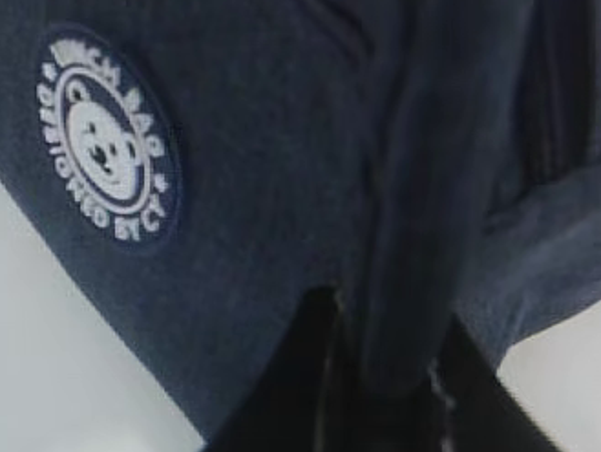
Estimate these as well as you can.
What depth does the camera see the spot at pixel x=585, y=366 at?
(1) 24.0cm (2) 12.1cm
(1) 24.0cm
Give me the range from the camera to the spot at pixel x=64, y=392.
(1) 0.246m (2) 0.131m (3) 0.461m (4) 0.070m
(1) 0.246m
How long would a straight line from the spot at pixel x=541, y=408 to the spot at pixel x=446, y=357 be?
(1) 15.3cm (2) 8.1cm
(1) 15.3cm
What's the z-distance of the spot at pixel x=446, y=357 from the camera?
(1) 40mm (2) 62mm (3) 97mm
(3) 97mm
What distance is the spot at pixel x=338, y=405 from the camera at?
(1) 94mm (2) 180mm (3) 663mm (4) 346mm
(1) 94mm
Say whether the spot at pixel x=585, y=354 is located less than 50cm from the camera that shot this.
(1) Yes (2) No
(1) Yes
